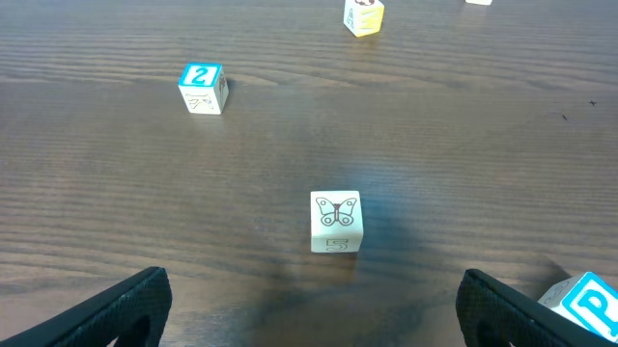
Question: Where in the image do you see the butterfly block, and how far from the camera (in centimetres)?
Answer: x=335, y=221, 18.1cm

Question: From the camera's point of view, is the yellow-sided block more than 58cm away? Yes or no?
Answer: No.

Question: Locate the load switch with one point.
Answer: Not in this picture.

